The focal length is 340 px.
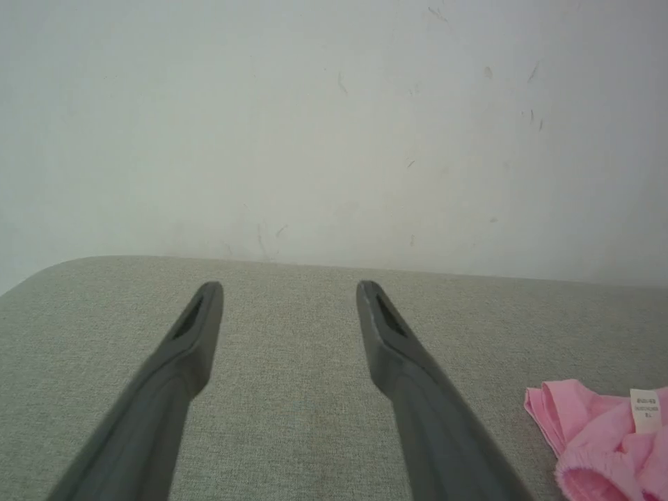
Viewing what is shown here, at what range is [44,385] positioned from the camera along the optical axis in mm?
245

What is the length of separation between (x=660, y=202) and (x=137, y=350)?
0.777m

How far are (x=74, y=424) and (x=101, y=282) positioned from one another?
0.696ft

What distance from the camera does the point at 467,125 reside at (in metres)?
0.516

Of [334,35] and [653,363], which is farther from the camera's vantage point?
[334,35]

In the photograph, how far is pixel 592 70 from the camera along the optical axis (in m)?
0.485

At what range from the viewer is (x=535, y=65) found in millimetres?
481

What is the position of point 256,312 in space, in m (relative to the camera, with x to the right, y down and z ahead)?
(-0.079, 0.062, 0.342)

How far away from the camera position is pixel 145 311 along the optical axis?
1.095 feet

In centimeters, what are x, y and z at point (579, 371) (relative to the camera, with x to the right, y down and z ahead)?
(20.6, 10.2, 30.5)

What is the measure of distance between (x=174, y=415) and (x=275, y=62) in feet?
1.641

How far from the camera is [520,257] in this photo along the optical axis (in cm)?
62.3

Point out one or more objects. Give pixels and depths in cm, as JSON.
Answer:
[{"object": "garment", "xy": [646, 446], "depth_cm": 20.2}]

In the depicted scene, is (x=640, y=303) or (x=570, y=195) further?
(x=570, y=195)

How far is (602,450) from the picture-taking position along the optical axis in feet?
0.663

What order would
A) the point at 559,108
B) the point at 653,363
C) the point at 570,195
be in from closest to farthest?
the point at 653,363, the point at 559,108, the point at 570,195

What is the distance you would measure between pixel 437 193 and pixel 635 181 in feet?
1.018

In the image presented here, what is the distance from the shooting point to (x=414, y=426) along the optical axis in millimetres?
67
